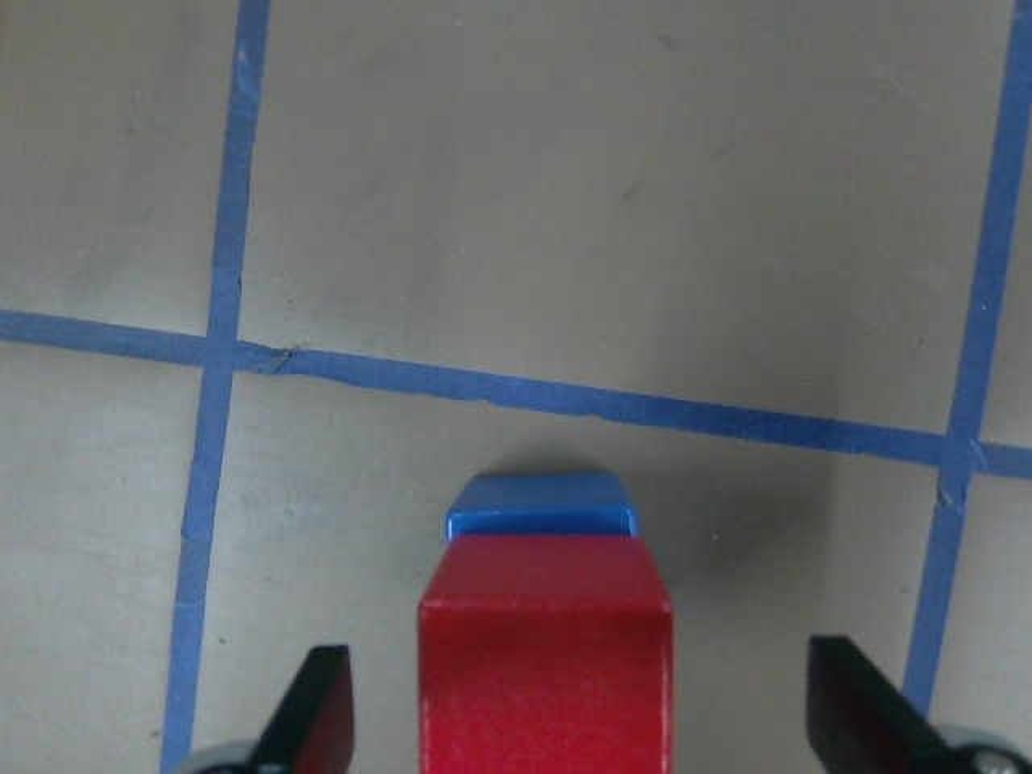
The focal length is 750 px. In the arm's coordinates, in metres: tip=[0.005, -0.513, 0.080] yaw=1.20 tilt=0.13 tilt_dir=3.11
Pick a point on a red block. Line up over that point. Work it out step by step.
Red block: pixel (545, 671)
Where the gripper would land: (574, 656)
Offset right in the image ≈ -0.006 m
Offset up in the image ≈ 0.002 m
Image right, in the arm's axes = (cos(yaw), sin(yaw)) = (cos(1.20), sin(1.20)) = (0.362, 0.932)
Image up, in the arm's axes = (-sin(yaw), cos(yaw)) = (-0.932, 0.362)
Move = offset right × image right + offset up × image up = -0.006 × (0.362, 0.932) + 0.002 × (-0.932, 0.362) = (-0.004, -0.005) m
Target = tip + move = (0.005, -0.513) + (-0.004, -0.005) = (0.001, -0.518) m
Distance to move = √((-0.004)² + (-0.005)²) = 0.006 m
Lined up already (within 0.02 m)? 0.006 < 0.02, so yes
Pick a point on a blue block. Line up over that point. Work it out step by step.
Blue block: pixel (542, 502)
Where the gripper would land: (574, 656)
Offset right in the image ≈ -0.007 m
Offset up in the image ≈ 0.027 m
Image right, in the arm's axes = (cos(yaw), sin(yaw)) = (cos(1.20), sin(1.20)) = (0.362, 0.932)
Image up, in the arm's axes = (-sin(yaw), cos(yaw)) = (-0.932, 0.362)
Move = offset right × image right + offset up × image up = -0.007 × (0.362, 0.932) + 0.027 × (-0.932, 0.362) = (-0.028, 0.003) m
Target = tip + move = (0.005, -0.513) + (-0.028, 0.003) = (-0.023, -0.510) m
Distance to move = √((-0.028)² + 0.003²) = 0.028 m
Lined up already (within 0.02 m)? 0.028 ≥ 0.02, so no
